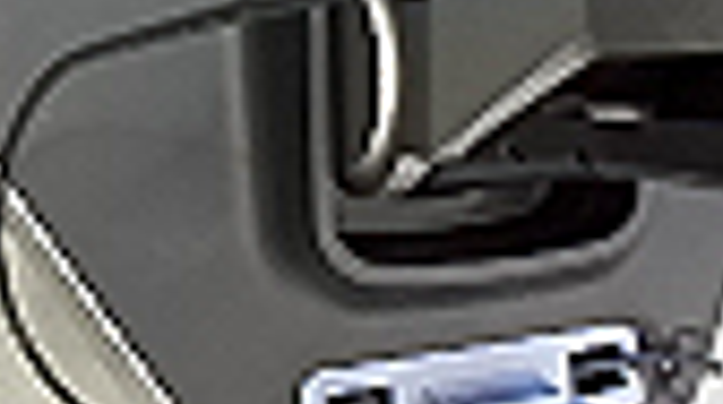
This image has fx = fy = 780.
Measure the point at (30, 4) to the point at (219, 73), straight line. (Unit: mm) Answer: 102 millimetres
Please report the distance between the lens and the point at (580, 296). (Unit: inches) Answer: 20.3 inches from the camera.
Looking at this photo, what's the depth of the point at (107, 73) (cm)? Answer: It's roughly 37.8 centimetres from the lens.
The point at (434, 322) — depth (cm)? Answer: Roughly 46.7 centimetres from the viewpoint.
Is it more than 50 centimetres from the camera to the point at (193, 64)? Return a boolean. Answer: false
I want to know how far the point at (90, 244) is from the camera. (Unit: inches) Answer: Around 14.9 inches.
